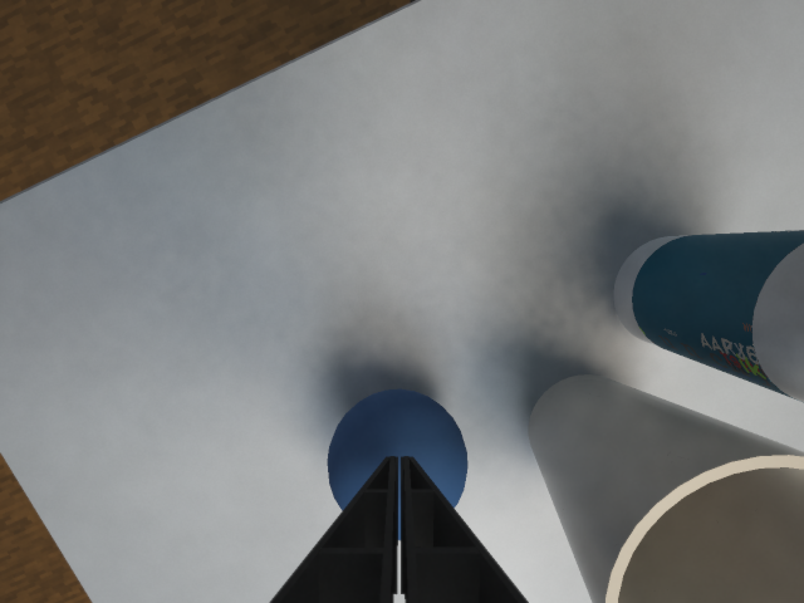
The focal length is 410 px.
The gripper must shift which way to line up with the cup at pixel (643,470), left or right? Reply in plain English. Relative to the gripper, the cup at pixel (643,470) is on the right.
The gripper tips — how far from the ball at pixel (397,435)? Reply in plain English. The gap between the jaw tips and the ball at pixel (397,435) is about 2.0 centimeters.
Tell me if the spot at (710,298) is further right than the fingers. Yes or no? yes
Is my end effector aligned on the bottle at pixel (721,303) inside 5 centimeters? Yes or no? no
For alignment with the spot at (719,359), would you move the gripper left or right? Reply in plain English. To grasp the spot at (719,359), the jaws have to slide right.
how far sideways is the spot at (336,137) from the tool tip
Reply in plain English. The left-right offset of the spot at (336,137) with respect to the end effector is 2.7 centimeters to the left.
